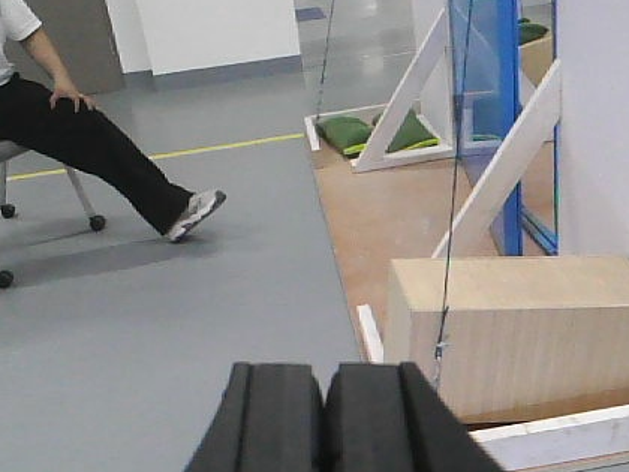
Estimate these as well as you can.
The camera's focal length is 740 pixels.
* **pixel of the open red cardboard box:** Not found.
* **measured depth of the white brace at (502, 168):** 178 centimeters.
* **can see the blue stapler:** No.
